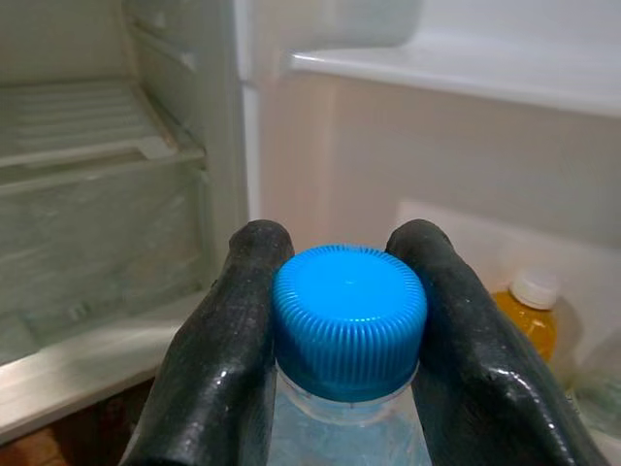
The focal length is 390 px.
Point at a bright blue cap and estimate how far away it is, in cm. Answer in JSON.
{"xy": [350, 305], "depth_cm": 6.8}
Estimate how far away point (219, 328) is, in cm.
6.1
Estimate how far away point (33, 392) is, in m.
0.425
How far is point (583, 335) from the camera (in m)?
0.267
